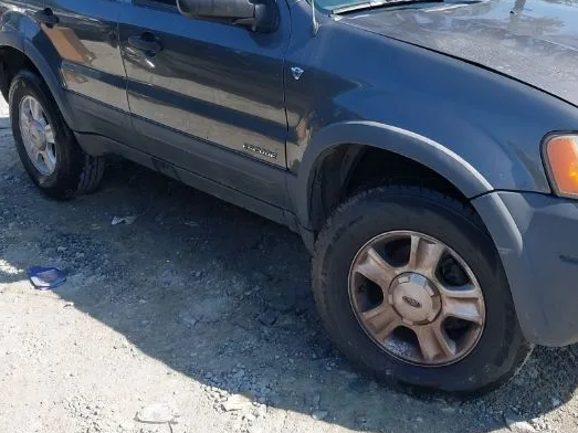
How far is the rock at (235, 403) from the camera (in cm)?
310.4
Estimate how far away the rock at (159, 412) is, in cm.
305.9
